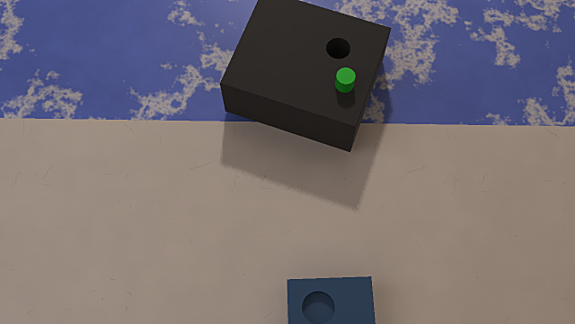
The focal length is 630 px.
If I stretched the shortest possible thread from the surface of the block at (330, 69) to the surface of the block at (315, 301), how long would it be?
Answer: About 11.2 centimeters
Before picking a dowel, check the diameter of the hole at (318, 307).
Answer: About 2.4 centimeters
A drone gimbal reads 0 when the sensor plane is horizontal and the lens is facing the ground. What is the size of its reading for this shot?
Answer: About 22°
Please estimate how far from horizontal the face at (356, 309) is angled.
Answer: About 0°
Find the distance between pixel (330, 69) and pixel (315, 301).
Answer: About 18.4 centimeters
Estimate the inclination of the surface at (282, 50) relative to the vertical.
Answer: About 90°
